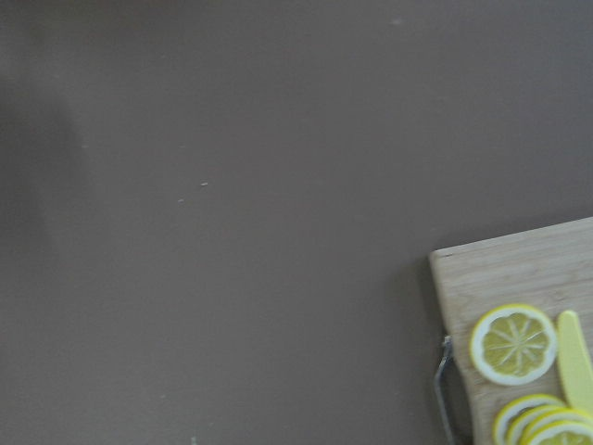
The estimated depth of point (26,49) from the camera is 30.3 centimeters.
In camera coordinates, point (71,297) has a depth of 32.7 centimeters.
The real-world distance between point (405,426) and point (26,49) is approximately 38.9 centimeters.
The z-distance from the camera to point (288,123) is 29.8 centimeters.
